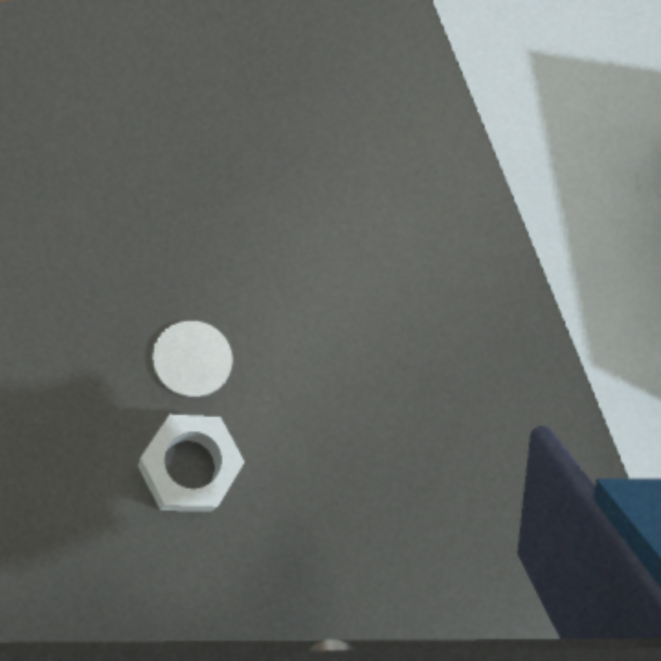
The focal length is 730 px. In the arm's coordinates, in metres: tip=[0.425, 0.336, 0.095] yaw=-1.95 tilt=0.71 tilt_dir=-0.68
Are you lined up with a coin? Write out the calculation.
Coin: pixel (191, 358)
Spot straight below the gripper: (168, 525)
Offset right in the image ≈ 0.003 m
Offset up in the image ≈ 0.039 m
Image right, in the arm's axes = (cos(yaw), sin(yaw)) = (cos(-1.95), sin(-1.95)) = (-0.370, -0.929)
Image up, in the arm's axes = (-sin(yaw), cos(yaw)) = (0.929, -0.370)
Move = offset right * image right + offset up * image up = 0.003 * (-0.370, -0.929) + 0.039 * (0.929, -0.370) = (0.035, -0.017) m
New position = tip + move = (0.425, 0.336) + (0.035, -0.017) = (0.460, 0.319) m
Distance to move = sqrt(0.035^2 + (-0.017)^2) = 0.039 m
Lined up (within 0.02 m)? 0.039 >= 0.02, so no
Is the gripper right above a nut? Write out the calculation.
Nut: pixel (202, 436)
Spot straight below the gripper: (168, 525)
Offset right in the image ≈ 0.006 m
Offset up in the image ≈ 0.018 m
Image right, in the arm's axes = (cos(yaw), sin(yaw)) = (cos(-1.95), sin(-1.95)) = (-0.370, -0.929)
Image up, in the arm's axes = (-sin(yaw), cos(yaw)) = (0.929, -0.370)
Move = offset right * image right + offset up * image up = 0.006 * (-0.370, -0.929) + 0.018 * (0.929, -0.370) = (0.015, -0.012) m
New position = tip + move = (0.425, 0.336) + (0.015, -0.012) = (0.440, 0.324) m
Distance to move = sqrt(0.015^2 + (-0.012)^2) = 0.019 m
Lined up (within 0.02 m)? 0.019 < 0.02, so yes
